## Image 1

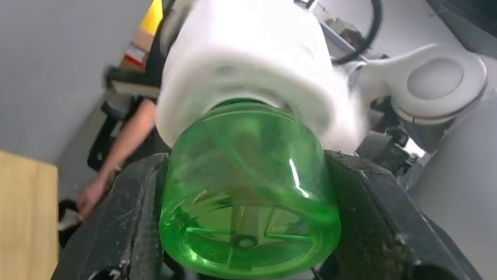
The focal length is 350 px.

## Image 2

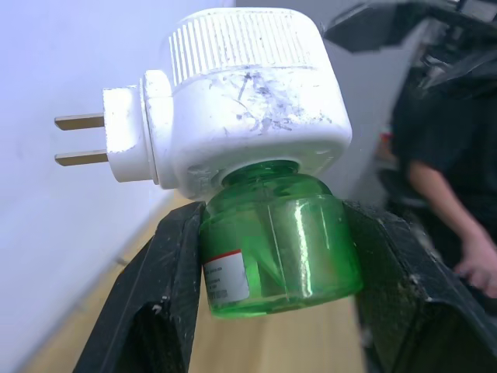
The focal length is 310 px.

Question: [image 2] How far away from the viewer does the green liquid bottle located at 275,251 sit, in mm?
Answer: 74

